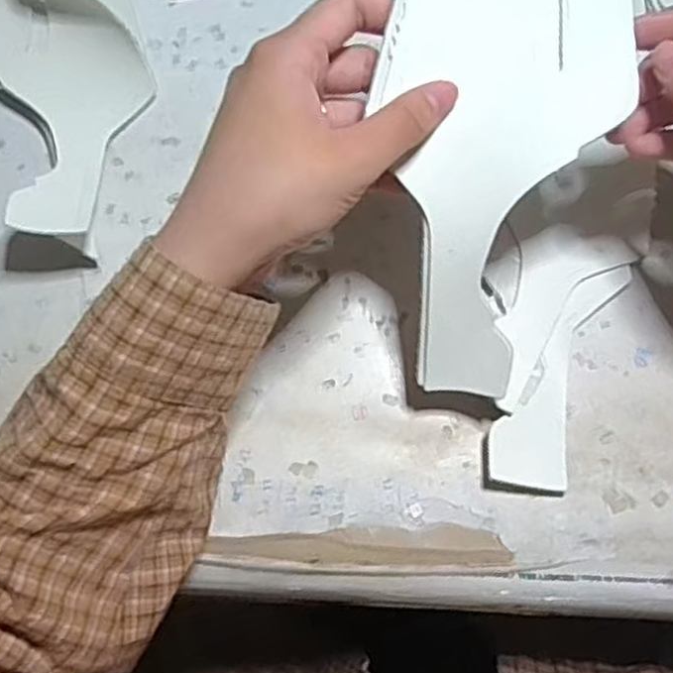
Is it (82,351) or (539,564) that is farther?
(539,564)

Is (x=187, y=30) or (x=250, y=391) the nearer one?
(x=250, y=391)

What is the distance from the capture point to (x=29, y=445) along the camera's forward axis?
0.845 ft

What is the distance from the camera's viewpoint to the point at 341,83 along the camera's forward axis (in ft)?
0.952

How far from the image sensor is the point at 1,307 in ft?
1.227

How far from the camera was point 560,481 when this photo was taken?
330mm

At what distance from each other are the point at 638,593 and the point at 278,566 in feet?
0.516

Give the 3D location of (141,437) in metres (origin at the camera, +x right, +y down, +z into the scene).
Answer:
(-0.069, 0.036, 0.269)

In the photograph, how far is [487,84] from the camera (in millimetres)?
287

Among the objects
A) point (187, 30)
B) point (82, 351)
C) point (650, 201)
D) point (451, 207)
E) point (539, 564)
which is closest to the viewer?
point (82, 351)

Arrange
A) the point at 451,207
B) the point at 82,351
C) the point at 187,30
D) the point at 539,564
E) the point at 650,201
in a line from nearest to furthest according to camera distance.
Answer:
1. the point at 82,351
2. the point at 451,207
3. the point at 539,564
4. the point at 650,201
5. the point at 187,30

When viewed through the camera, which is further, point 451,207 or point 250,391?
point 250,391

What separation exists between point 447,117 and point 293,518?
18.2 centimetres

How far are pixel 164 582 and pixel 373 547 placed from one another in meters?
0.090

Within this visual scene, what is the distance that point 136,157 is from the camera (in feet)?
1.307

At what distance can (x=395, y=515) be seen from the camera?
33.3cm

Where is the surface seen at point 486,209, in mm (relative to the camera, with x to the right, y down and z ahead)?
(59, -50, 293)

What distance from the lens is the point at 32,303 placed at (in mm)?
374

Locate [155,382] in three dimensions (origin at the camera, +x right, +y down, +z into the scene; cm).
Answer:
(-6.2, 1.6, 25.9)

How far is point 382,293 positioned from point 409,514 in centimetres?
10.6

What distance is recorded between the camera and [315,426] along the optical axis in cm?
34.7

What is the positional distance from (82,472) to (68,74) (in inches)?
9.47

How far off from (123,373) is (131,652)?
0.117 m
